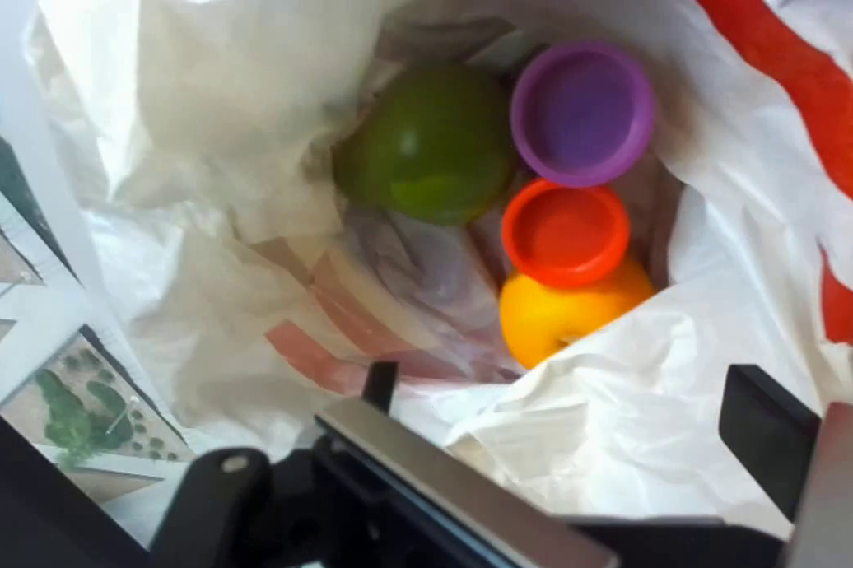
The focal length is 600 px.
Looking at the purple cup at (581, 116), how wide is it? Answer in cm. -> 5.0 centimetres
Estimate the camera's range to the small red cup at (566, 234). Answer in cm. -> 25.2 centimetres
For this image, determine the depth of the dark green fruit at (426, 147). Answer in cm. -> 22.6 centimetres
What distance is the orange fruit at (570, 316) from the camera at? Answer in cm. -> 26.7 centimetres
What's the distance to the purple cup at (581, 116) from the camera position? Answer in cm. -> 21.7 centimetres
